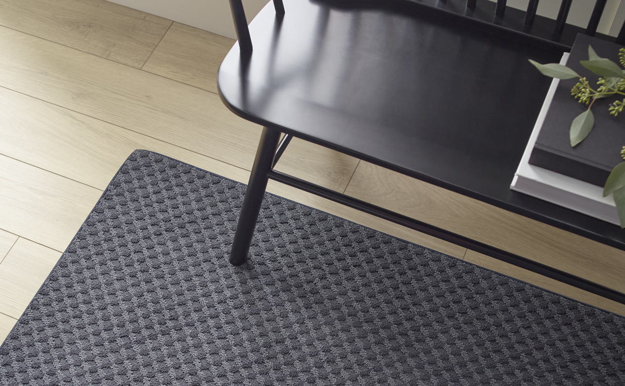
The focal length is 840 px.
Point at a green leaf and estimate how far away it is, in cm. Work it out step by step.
Pixel: (555, 71)
Opposite edges: (529, 62), (579, 76)
Apparent size = √((579 − 529)² + (76 − 62)²) = 52 px
True size ≈ 9.7 cm
Depth = focal length × true size ÷ apparent size = 840 × 9.7 ÷ 52 = 156.7 cm
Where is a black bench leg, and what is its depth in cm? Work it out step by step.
Pixel: (254, 196)
Opposite edges: (235, 265), (271, 128)
Apparent size = √((271 − 235)² + (265 − 128)²) = 142 px
True size ≈ 33.5 cm
Depth = focal length × true size ÷ apparent size = 840 × 33.5 ÷ 142 = 198.2 cm
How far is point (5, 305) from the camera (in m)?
2.124
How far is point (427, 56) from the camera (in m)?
1.807
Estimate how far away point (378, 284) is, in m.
2.176
